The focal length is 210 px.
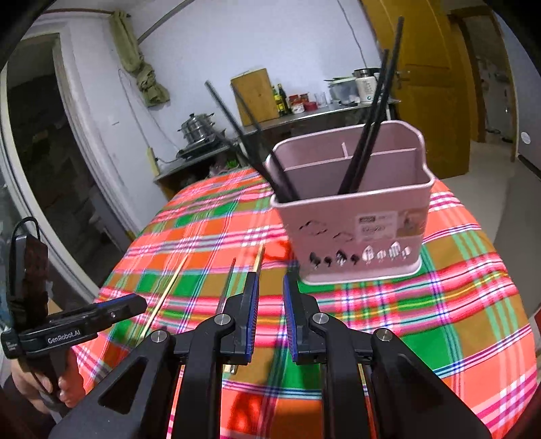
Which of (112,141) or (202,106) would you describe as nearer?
(112,141)

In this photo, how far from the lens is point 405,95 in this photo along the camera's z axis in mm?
968

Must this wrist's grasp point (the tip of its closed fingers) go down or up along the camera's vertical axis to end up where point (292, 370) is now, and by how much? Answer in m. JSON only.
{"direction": "down", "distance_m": 0.092}

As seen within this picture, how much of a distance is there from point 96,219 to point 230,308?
9.153 ft

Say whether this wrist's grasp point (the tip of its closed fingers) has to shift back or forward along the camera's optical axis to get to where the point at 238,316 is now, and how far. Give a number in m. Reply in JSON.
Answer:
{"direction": "back", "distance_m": 0.047}

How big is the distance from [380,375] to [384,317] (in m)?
0.137

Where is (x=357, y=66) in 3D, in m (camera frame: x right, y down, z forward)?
(0.699, -1.265, 1.165)

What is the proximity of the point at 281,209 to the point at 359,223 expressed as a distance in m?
0.068

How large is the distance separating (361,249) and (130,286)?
0.409m

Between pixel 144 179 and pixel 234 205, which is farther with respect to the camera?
pixel 144 179

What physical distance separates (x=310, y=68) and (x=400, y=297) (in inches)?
66.33

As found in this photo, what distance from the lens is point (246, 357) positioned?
0.210 ft

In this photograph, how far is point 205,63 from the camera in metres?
1.253

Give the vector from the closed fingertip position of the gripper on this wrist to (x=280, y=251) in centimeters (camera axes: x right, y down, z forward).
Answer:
(1.5, -0.2, 15.9)

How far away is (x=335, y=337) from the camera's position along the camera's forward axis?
6.6 centimetres

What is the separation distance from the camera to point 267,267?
271mm

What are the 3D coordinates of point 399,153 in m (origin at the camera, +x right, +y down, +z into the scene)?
(0.121, -0.068, 0.156)

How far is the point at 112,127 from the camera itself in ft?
3.273

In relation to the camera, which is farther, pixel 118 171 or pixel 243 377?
pixel 118 171

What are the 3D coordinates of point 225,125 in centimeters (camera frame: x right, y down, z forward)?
(-36.1, -85.1, 157.3)

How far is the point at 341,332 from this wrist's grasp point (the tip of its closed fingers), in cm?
6.7

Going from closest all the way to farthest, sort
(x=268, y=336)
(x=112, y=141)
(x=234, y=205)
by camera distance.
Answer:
(x=268, y=336)
(x=234, y=205)
(x=112, y=141)

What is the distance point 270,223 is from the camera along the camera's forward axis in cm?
34.8

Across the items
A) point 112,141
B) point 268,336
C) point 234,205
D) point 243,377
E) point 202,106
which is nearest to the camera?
point 243,377

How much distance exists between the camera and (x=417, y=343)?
0.413 feet

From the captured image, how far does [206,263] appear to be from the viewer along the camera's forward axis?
0.324m

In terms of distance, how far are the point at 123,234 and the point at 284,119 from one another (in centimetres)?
177.5
